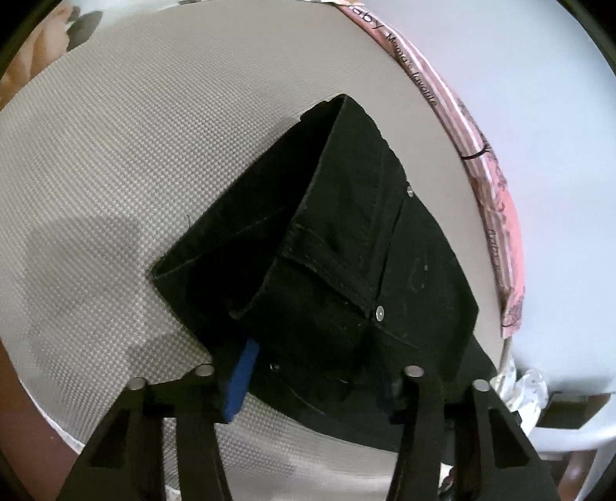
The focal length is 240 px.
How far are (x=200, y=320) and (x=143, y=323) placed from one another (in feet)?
0.11

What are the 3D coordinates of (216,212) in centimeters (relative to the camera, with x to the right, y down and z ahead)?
(-5.3, -2.3, 13.0)

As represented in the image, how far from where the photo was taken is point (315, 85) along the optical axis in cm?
19.6

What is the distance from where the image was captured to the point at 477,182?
39.9 cm

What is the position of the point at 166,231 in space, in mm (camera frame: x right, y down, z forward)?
(-79, -11, 117)

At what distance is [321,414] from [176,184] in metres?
0.18

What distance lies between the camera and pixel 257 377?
128mm

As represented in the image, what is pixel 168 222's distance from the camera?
118 mm

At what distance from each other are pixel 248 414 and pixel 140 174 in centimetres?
16.4

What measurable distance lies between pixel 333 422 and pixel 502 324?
75.8 centimetres

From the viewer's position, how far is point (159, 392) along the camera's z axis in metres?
0.06

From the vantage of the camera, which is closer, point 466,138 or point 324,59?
point 324,59

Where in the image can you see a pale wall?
[541,96]

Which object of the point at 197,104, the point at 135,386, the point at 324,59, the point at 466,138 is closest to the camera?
the point at 135,386

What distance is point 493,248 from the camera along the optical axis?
0.46m

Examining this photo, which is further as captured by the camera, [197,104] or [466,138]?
[466,138]

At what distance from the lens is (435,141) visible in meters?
0.34

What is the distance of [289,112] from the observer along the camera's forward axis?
0.18m
